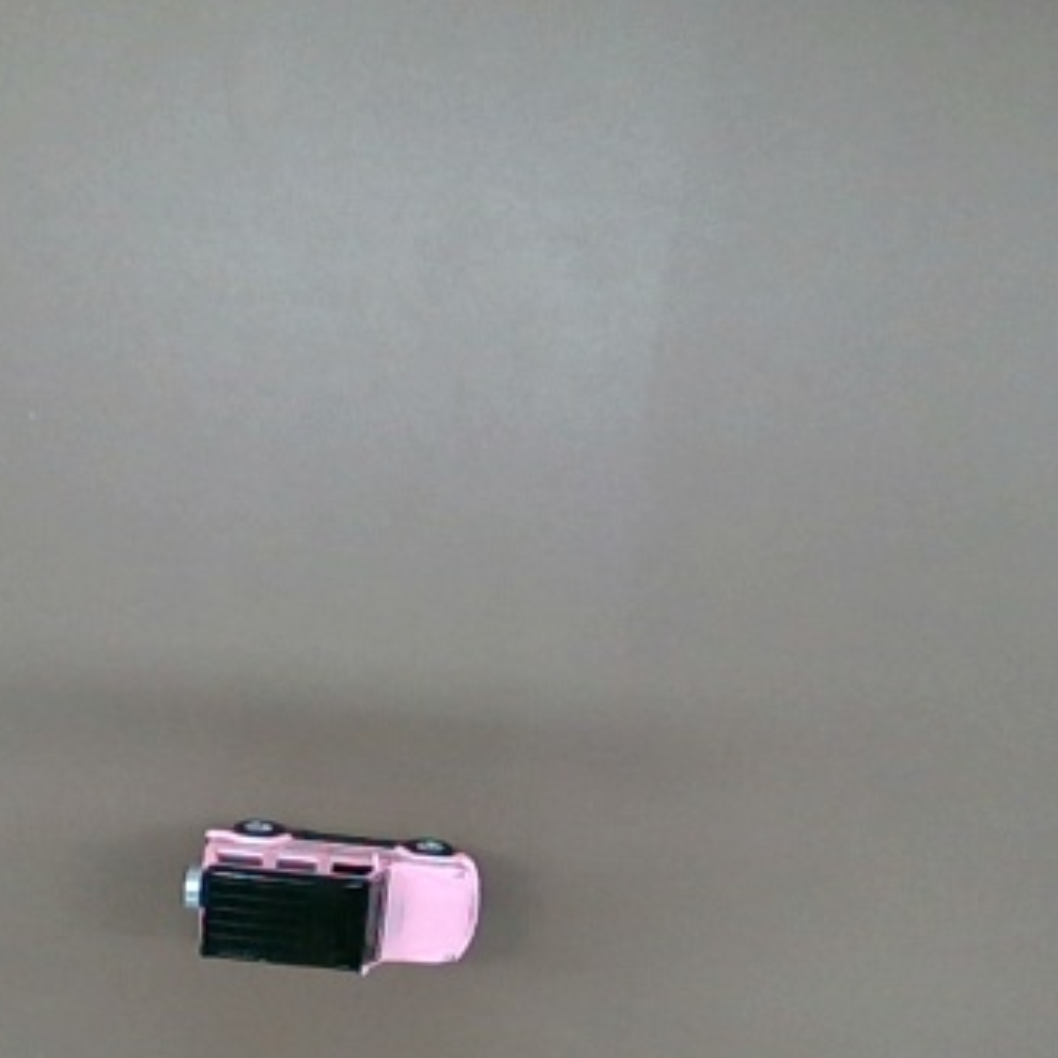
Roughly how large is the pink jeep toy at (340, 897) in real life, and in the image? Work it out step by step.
True size ≈ 13.0 cm
Edges: (184, 883), (474, 909)
Apparent size = sqrt((474 - 184)^2 + (909 - 883)^2) = 291 px
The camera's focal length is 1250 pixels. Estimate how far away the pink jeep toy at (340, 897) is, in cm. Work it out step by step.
Depth = focal length * true size / apparent size = 1250 * 13.0 / 291 = 55.8 cm
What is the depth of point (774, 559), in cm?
56.2
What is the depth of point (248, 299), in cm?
54.8
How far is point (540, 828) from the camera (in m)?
0.58
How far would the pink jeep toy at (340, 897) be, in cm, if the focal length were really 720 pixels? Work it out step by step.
Depth = focal length * true size / apparent size = 720 * 13.0 / 291 = 32.2 cm
